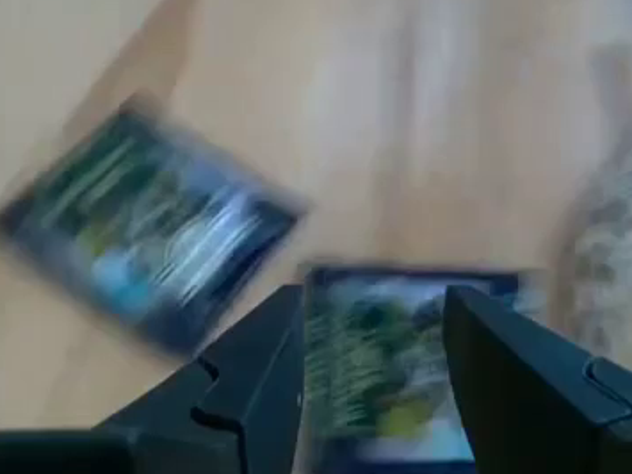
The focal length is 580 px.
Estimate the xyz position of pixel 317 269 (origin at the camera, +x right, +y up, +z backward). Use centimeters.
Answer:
(0.1, -1.0, -18.9)

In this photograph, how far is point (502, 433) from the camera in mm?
81

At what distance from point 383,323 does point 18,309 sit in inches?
4.19

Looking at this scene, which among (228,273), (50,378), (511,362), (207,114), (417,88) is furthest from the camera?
(417,88)

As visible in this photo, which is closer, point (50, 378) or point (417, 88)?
point (50, 378)

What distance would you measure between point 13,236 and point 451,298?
0.457 ft

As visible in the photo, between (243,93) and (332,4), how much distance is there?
2.95 inches

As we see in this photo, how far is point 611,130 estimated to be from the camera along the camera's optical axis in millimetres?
250

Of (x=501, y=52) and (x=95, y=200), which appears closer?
(x=95, y=200)

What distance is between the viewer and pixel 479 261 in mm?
202

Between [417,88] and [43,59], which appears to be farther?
[417,88]

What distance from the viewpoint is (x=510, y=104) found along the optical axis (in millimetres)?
249

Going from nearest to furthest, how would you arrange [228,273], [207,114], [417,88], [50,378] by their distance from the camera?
1. [50,378]
2. [228,273]
3. [207,114]
4. [417,88]

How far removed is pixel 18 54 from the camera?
22.0 cm

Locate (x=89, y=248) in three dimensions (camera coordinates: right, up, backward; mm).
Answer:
(-69, -3, -178)

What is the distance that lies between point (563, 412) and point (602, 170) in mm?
199

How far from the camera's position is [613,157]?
0.240 m

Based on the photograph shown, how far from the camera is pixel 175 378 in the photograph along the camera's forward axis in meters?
0.070

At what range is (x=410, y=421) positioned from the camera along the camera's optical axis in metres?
0.166

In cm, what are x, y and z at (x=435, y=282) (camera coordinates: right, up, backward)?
(3.9, -1.5, -19.0)

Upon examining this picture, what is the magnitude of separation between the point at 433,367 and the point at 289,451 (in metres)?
0.095

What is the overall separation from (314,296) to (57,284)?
7.6cm

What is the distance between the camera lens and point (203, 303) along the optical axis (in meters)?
0.174
